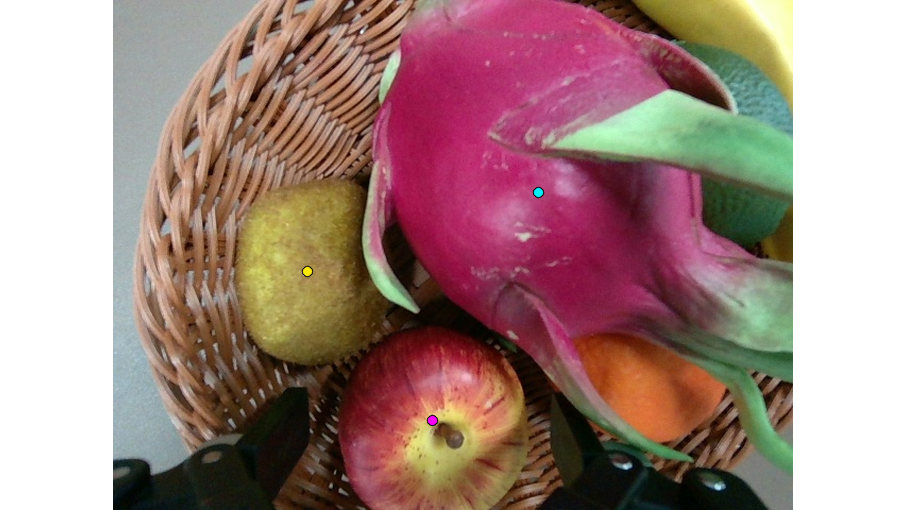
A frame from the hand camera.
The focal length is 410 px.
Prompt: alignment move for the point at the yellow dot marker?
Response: 0.038 metres to the left, 0.061 metres up

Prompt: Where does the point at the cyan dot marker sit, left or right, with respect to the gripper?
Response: right

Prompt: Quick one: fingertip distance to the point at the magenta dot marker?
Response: 0.027 metres

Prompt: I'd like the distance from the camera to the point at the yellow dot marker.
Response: 0.134 metres

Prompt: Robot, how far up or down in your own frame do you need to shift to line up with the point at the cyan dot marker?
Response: 0.084 metres up

